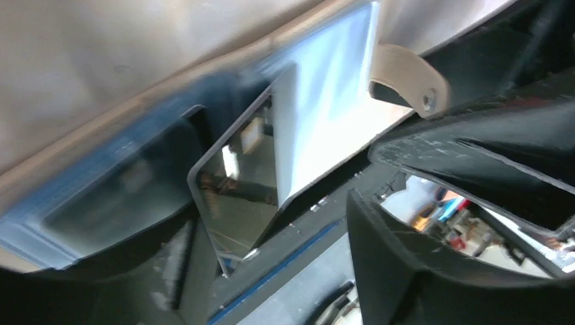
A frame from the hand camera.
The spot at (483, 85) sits 17.9 centimetres from the camera.
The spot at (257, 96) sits 12.6 centimetres from the camera.
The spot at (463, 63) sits 17.4 centimetres from the camera.
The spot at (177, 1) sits 8.8 centimetres from the camera.
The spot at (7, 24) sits 6.7 centimetres from the camera.
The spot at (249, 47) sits 11.4 centimetres from the camera.
